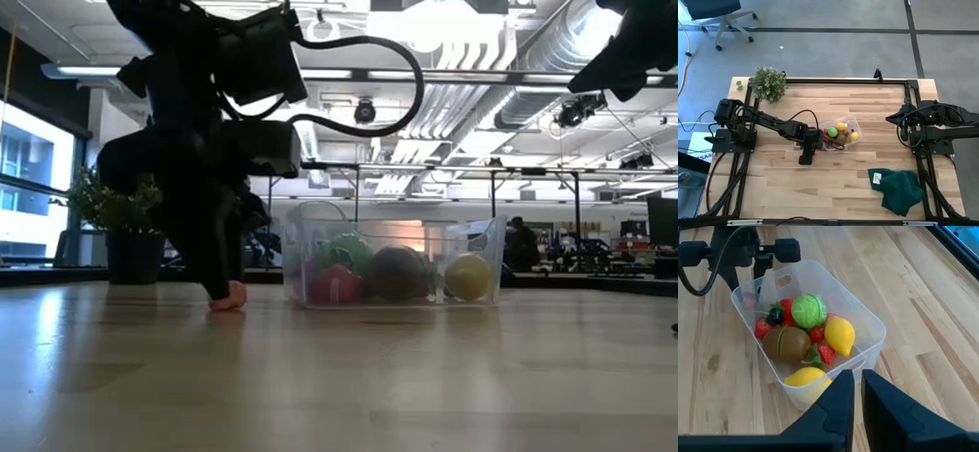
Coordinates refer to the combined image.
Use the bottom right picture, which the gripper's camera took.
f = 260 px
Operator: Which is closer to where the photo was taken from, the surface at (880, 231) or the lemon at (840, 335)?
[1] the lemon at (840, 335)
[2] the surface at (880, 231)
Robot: 1
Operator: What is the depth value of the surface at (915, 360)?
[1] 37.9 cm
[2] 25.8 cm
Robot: 1
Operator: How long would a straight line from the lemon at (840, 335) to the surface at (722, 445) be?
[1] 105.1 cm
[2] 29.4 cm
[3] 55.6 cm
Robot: 2
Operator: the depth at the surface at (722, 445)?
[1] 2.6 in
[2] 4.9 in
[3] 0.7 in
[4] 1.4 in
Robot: 4
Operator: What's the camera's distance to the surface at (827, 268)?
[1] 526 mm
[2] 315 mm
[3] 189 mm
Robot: 1
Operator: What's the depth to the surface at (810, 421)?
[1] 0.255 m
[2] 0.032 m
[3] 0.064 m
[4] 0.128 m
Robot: 3
